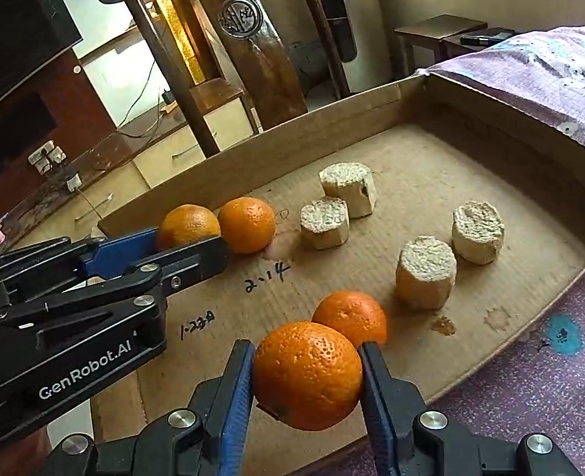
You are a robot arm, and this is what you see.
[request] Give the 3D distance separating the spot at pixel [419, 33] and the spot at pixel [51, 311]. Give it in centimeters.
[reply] 156.6 cm
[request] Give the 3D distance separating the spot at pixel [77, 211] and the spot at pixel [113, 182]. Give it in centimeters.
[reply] 22.7 cm
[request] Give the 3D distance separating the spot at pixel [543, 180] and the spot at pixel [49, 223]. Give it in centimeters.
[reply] 180.3 cm
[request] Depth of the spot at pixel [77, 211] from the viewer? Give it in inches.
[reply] 58.3 in
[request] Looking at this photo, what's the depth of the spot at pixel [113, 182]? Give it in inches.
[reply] 59.3 in
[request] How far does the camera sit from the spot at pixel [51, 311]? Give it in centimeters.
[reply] 9.9 cm
